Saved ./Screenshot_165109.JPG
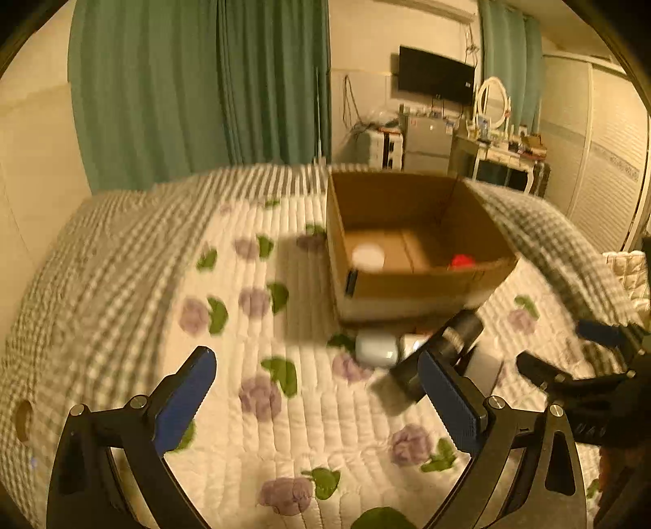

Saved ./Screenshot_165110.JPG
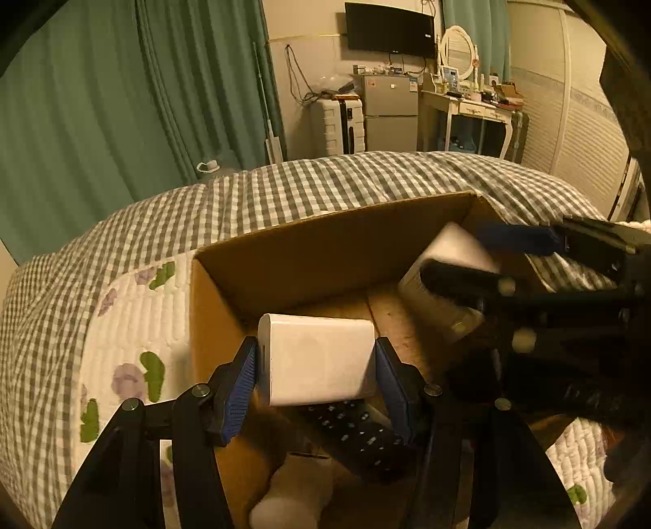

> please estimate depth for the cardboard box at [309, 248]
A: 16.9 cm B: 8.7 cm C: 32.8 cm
A
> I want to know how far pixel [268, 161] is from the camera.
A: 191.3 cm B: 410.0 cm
A
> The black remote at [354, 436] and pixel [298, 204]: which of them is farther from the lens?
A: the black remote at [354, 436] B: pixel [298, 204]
B
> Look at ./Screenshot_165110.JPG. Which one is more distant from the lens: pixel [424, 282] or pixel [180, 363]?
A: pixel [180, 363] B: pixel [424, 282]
A
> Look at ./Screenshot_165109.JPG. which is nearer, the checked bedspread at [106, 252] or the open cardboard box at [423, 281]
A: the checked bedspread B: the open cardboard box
B
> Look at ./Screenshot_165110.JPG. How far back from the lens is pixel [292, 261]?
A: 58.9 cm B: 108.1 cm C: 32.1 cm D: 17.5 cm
D
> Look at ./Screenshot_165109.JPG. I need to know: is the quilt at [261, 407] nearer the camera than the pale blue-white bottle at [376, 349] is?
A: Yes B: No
A
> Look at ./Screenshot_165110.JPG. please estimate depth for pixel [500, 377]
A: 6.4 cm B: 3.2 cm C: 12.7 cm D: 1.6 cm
C
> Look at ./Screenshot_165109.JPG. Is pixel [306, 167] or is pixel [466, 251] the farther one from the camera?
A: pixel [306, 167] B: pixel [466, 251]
A
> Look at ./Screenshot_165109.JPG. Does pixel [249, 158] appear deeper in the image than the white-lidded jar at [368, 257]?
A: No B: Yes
B
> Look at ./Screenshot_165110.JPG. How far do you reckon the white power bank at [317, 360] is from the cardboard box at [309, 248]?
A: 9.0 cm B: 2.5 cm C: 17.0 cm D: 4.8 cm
A
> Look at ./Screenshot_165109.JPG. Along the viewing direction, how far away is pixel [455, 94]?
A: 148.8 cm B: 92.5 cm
A
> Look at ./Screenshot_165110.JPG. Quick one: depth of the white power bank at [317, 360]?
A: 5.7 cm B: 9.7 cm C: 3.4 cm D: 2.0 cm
B
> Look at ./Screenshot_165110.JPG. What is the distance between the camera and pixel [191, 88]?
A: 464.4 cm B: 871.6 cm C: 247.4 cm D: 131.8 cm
D
